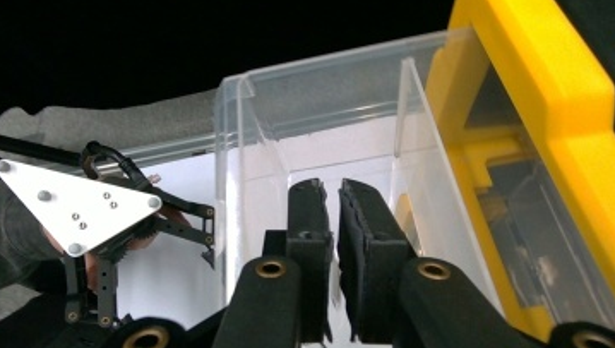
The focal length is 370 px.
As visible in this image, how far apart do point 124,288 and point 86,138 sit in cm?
113.1

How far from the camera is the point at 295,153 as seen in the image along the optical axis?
0.637 feet

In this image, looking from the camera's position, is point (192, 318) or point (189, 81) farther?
point (189, 81)

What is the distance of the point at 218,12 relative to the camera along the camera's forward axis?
1.019 m

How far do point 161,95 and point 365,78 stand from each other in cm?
122.5

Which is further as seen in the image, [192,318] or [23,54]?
[23,54]

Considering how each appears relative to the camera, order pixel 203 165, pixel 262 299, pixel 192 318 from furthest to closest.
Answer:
pixel 203 165 → pixel 192 318 → pixel 262 299

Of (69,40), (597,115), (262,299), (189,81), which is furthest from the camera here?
(189,81)

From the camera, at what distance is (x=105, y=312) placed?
0.266 meters

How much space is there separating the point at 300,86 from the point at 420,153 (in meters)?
0.056

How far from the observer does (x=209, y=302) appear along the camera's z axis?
394 millimetres

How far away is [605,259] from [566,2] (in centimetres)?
7.8

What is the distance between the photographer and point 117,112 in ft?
4.457

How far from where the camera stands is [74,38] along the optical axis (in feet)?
3.266

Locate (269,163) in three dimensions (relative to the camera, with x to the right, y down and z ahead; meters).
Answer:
(-0.018, -0.005, 0.175)

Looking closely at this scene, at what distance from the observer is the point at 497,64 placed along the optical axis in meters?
0.126

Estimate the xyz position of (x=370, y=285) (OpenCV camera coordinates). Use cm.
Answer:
(1.3, 2.3, 7.6)

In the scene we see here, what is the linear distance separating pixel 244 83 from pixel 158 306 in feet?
1.098

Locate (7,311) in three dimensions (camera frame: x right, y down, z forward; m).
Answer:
(-0.907, 0.415, 1.075)

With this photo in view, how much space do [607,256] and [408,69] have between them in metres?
0.089

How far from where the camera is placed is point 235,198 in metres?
0.137

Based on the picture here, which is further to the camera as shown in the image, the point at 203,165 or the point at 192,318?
the point at 203,165

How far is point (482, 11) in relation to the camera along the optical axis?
0.428 ft
